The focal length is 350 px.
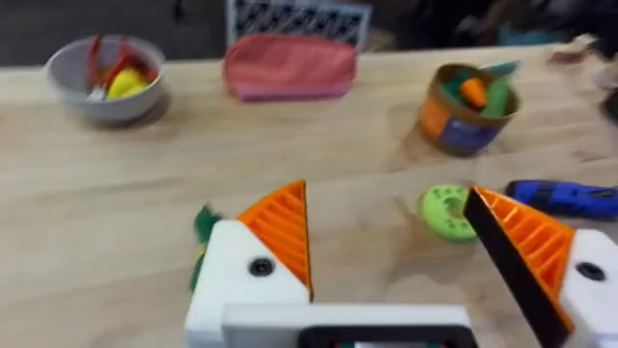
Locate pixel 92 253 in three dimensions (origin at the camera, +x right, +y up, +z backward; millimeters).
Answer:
(-249, -89, -409)

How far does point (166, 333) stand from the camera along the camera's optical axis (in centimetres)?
36.4

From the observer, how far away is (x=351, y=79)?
2.154 ft

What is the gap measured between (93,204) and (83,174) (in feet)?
0.179

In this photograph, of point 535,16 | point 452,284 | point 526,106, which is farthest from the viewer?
point 535,16

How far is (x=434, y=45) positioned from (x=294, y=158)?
2.487 metres

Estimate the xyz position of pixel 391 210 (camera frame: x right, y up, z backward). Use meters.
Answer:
(0.122, -0.047, -0.505)

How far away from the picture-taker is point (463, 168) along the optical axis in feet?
1.897

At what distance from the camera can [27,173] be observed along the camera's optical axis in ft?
1.522

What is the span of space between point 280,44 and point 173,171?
0.270 metres

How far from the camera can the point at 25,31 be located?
7.293 feet

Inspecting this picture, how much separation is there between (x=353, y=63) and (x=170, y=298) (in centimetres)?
47.9

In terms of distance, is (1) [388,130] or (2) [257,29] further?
(2) [257,29]

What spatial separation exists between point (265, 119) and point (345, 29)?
48.28 inches

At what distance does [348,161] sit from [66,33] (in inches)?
99.65

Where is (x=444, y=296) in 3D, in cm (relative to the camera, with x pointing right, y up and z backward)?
(17.2, -14.7, -43.6)

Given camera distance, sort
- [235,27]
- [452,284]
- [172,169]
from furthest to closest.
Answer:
[235,27], [172,169], [452,284]

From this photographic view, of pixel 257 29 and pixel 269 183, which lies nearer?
pixel 269 183

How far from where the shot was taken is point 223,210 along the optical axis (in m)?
0.468

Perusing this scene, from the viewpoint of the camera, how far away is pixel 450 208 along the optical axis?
0.518 meters

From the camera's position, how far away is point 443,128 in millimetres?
560

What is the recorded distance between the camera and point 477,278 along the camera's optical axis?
45.8cm

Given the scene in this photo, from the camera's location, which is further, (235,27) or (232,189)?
(235,27)
